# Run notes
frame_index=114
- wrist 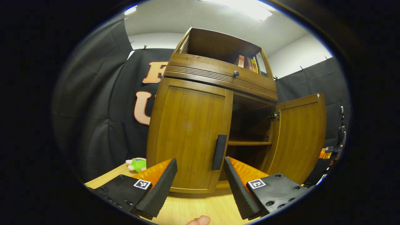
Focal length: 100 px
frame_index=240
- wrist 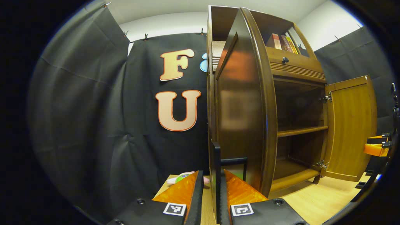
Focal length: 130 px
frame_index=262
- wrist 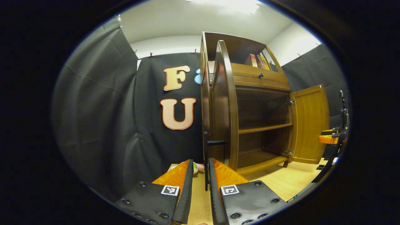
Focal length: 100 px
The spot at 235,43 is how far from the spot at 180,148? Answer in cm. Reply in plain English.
The estimated distance from the spot at 235,43 to the spot at 180,148 is 123.2 cm.

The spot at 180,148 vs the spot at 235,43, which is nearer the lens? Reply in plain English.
The nearer to the camera, of the spot at 180,148 and the spot at 235,43, is the spot at 235,43.

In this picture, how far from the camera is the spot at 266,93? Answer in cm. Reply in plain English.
The distance from the camera to the spot at 266,93 comes out to 48.5 cm.

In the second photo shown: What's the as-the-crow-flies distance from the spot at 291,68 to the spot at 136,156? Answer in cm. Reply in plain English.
Taking depth into account, the spot at 291,68 and the spot at 136,156 are 117.2 cm apart.

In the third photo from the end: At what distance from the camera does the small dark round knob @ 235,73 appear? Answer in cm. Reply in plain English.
The distance from the camera to the small dark round knob @ 235,73 is 27.0 cm.

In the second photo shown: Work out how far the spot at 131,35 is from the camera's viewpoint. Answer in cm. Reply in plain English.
The camera is separated from the spot at 131,35 by 92.5 cm.

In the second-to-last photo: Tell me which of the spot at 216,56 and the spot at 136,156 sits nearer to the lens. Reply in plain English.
Looking at the spot at 216,56 and the spot at 136,156, what sits nearer the lens is the spot at 216,56.

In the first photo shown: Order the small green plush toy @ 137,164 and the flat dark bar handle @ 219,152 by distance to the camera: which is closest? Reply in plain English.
Between the small green plush toy @ 137,164 and the flat dark bar handle @ 219,152, the lens is nearest to the flat dark bar handle.

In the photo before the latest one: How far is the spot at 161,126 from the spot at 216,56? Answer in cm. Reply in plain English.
The estimated distance from the spot at 216,56 to the spot at 161,126 is 75.5 cm.

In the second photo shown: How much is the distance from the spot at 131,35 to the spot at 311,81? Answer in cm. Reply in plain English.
The estimated distance from the spot at 311,81 to the spot at 131,35 is 155.8 cm.

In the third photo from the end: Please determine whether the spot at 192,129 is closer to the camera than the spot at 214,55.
yes

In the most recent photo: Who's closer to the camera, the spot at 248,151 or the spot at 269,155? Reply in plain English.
Between the spot at 248,151 and the spot at 269,155, the one that comes first in depth is the spot at 269,155.

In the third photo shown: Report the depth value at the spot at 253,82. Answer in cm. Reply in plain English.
Looking through the camera, the spot at 253,82 is about 43.1 cm away.

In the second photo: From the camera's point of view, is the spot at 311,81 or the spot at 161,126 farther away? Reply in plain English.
For the spot at 161,126 versus the spot at 311,81, the deeper object is the spot at 161,126.

